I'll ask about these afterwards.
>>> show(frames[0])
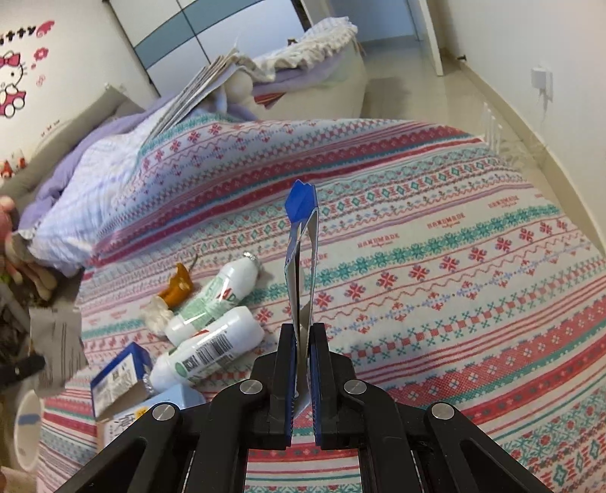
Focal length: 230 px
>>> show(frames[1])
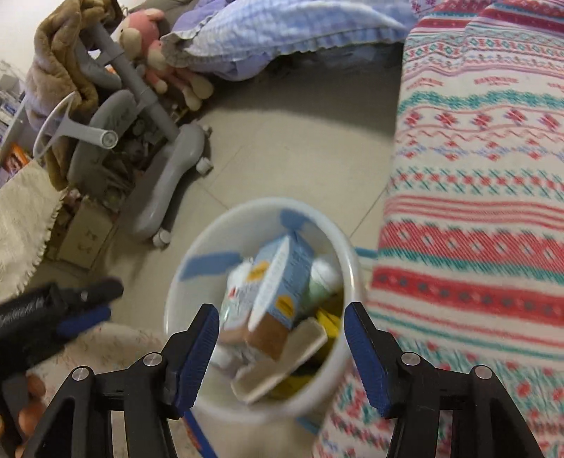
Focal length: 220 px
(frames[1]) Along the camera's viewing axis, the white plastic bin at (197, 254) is 25cm out.
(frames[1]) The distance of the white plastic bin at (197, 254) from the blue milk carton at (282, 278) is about 10cm.
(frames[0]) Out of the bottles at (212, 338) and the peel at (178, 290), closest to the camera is the bottles.
